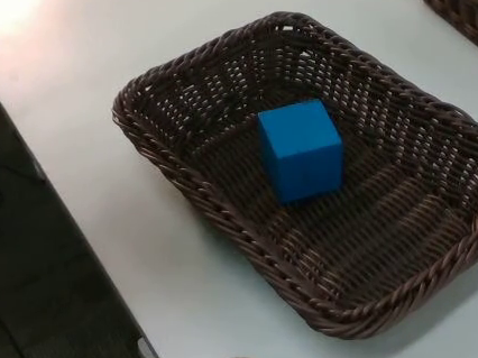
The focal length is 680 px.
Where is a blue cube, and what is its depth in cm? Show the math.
Position in the image: (301, 148)
Endpoints: (291, 104), (313, 196)
Apparent size = √((313 - 291)² + (196 - 104)²) = 95 px
Actual size ≈ 7.0 cm
Distance = focal length × actual size / apparent size = 680 × 7.0 / 95 = 50.1 cm
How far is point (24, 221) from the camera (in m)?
1.616
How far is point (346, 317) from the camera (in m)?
0.388
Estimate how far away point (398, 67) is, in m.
0.631
